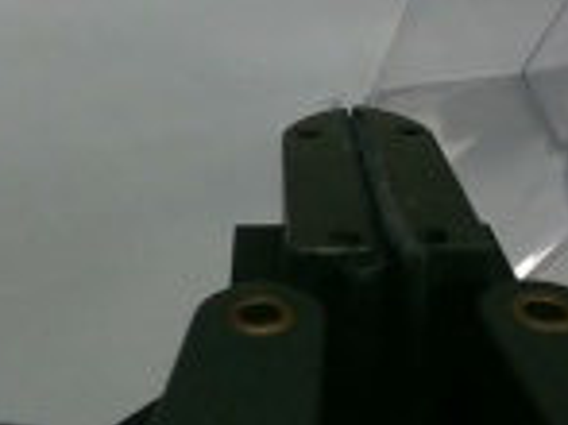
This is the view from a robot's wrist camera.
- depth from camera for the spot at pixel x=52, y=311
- roughly 15.1 centimetres
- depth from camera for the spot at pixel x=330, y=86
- roughly 18.9 centimetres
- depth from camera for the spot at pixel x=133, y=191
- roughly 16.6 centimetres
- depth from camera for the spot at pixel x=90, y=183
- roughly 16.5 centimetres
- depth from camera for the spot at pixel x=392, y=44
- roughly 18.9 centimetres
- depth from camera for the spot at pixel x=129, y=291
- roughly 15.6 centimetres
